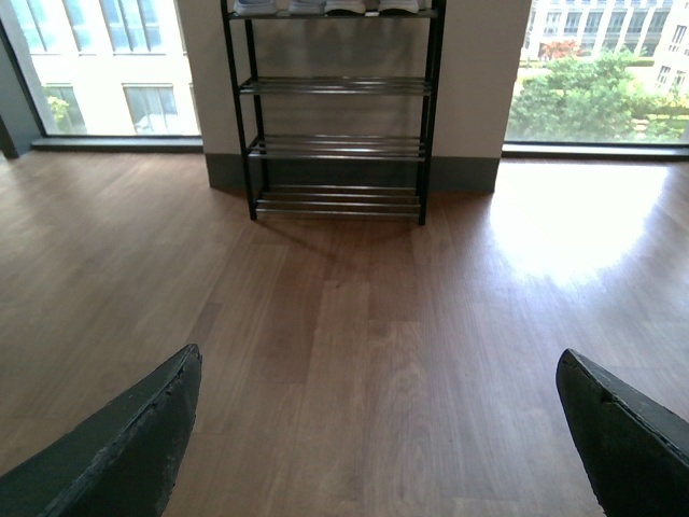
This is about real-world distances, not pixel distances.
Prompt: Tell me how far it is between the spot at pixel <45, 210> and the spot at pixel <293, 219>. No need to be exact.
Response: About 77 centimeters.

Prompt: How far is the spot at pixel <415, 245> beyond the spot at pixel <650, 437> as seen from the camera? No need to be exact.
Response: About 106 centimeters.

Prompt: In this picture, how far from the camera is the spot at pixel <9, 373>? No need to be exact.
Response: About 77 centimeters.

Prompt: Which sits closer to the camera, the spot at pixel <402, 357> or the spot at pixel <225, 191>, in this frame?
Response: The spot at pixel <402, 357>.

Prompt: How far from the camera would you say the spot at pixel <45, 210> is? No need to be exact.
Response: About 130 centimeters.

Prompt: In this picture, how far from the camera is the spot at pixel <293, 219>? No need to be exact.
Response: About 125 centimeters.

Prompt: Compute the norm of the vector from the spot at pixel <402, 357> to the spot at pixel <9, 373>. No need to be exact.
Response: About 72 centimeters.

